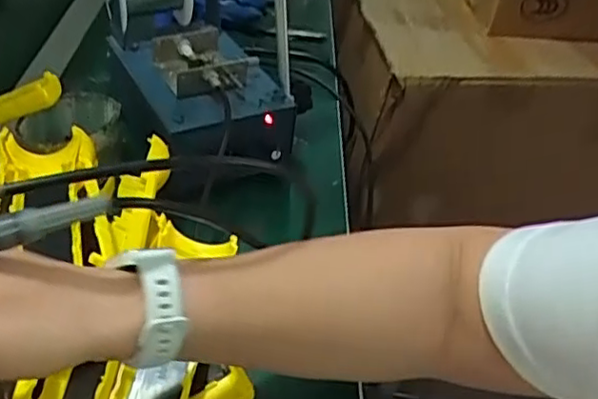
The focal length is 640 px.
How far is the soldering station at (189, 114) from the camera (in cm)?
56.7
